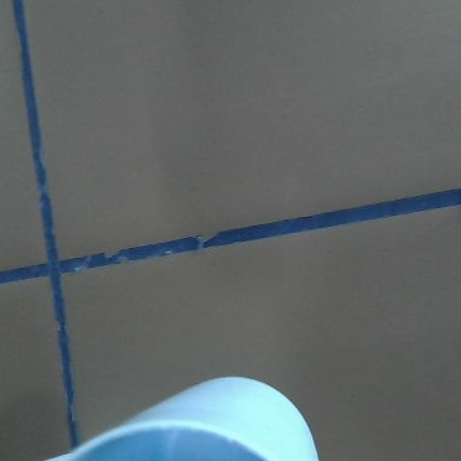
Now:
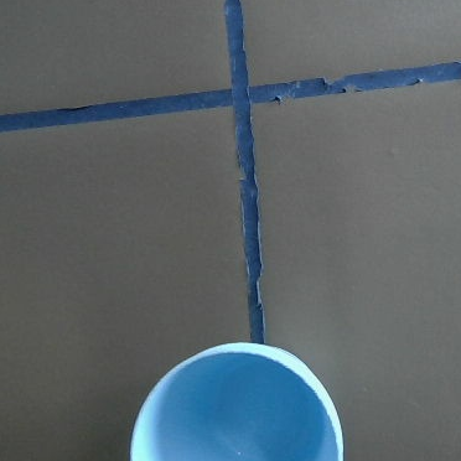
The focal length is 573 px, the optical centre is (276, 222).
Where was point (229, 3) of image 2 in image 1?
[42, 198]
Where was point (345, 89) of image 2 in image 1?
[119, 261]
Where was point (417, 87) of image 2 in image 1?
[166, 257]
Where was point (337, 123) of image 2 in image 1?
[116, 287]
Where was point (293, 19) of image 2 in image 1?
[83, 208]
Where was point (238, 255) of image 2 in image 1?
[59, 386]
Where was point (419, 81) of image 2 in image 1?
[168, 252]
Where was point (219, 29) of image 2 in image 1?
[38, 218]
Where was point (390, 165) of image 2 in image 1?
[152, 318]
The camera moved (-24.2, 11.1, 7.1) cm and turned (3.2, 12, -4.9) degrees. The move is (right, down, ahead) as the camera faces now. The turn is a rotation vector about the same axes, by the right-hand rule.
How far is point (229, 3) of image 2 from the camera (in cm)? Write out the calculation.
Match in image 1: (42, 198)
Lens distortion: small
Without the rotation = (42, 198) rotated by (-3.2, -12, 4.9) degrees = (-111, 201)
Shift in x = -111 - 229 = -340 px
Pixels from centre = -111 - 276 = -387 px
Depth = (focal length * move right - pixels from centre * move ahead) / shift = (573 * (-24.2) - (-387) * 7.1) / (-340) = (-13866.6 - (-2747.7)) / (-340) = -11118.9 / (-340) = 32.7 cm
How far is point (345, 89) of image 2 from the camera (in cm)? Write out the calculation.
Match in image 1: (119, 261)
Lens distortion: small
Without the rotation = (119, 261) rotated by (-3.2, -12, 4.9) degrees = (-26, 278)
Shift in x = -26 - 345 = -371 px
Pixels from centre = -26 - 276 = -302 px
Depth = (focal length * move right - pixels from centre * move ahead) / shift = (573 * (-24.2) - (-302) * 7.1) / (-371) = (-13866.6 - (-2144.2)) / (-371) = -11722.4 / (-371) = 31.6 cm
